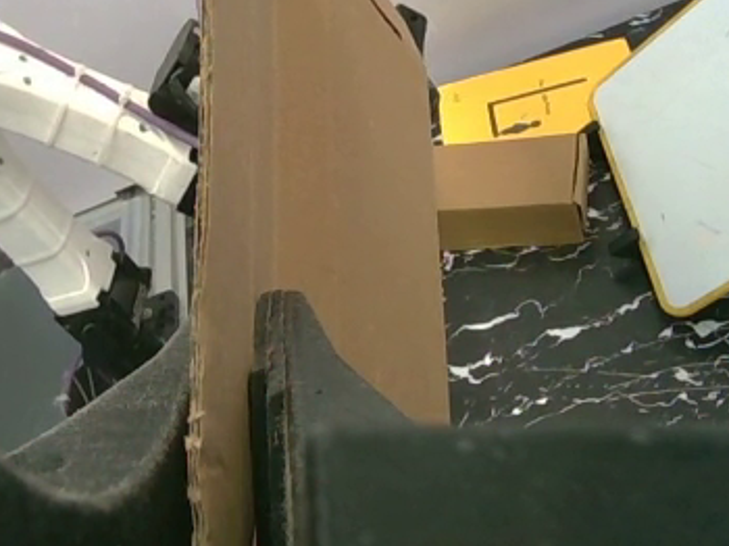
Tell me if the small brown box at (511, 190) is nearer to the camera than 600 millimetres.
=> no
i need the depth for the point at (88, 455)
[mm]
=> Roughly 73 millimetres.
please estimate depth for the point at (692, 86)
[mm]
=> That's 746 millimetres.
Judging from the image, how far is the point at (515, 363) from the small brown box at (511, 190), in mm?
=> That's roughly 165 millimetres.
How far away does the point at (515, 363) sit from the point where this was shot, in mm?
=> Estimated at 722 millimetres.
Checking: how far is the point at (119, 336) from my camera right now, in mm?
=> The camera is 750 millimetres from the point at (119, 336).
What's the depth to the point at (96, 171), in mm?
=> That's 1033 millimetres.
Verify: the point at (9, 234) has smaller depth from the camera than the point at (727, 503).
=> no
